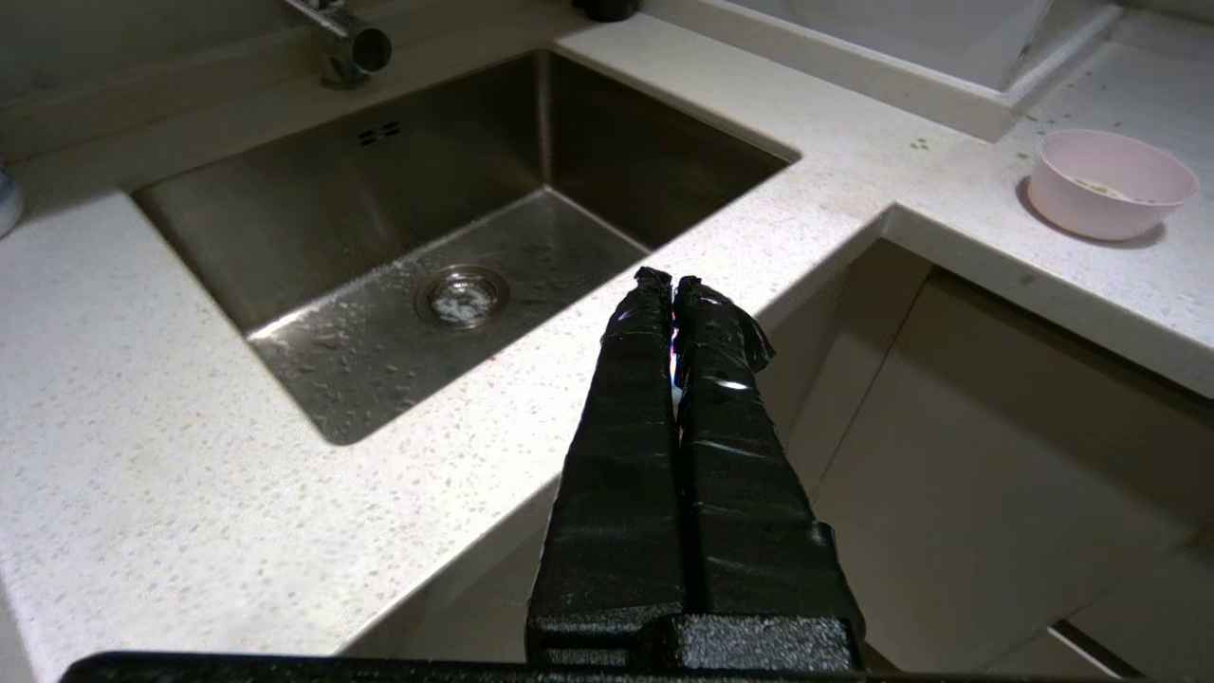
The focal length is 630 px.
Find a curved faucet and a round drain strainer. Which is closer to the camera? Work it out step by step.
Curved faucet: at (356, 46), depth ≈ 60.6 cm
Round drain strainer: at (466, 292), depth ≈ 77.0 cm
Compare the depths: 60.6 < 77.0
Closer: curved faucet
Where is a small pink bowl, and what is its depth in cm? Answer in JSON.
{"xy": [1094, 202], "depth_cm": 50.1}
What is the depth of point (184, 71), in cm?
62.1
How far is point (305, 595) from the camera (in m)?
0.304
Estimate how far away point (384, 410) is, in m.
0.651
